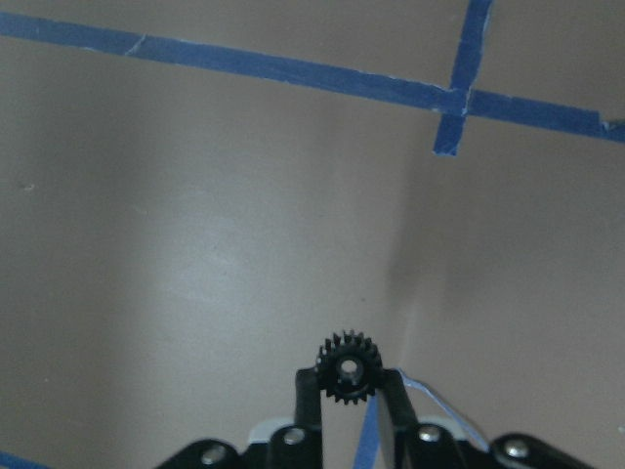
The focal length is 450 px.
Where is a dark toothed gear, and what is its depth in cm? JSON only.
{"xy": [350, 371], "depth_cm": 16.8}
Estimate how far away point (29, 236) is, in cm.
22.7
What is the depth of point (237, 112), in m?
0.198
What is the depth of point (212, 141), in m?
0.202
